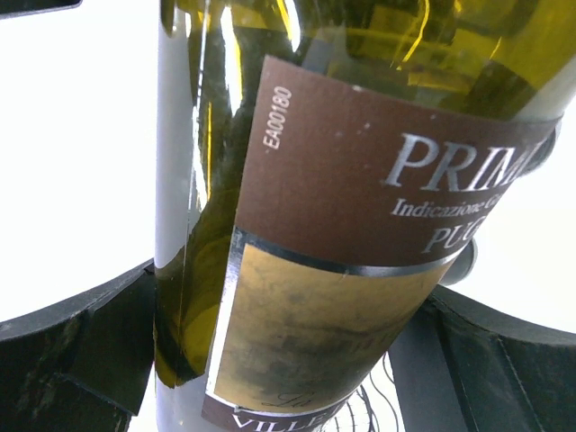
**Is pixel x=90, y=277 less than 40 cm from the camera? Reply YES or NO.**
NO

**Camera distance of pixel x=207, y=291, in centimeters?**
Roughly 8.0 cm.

**Given 34 cm, is pixel x=29, y=283 nearer the camera than that? Reply YES or NO.**
NO

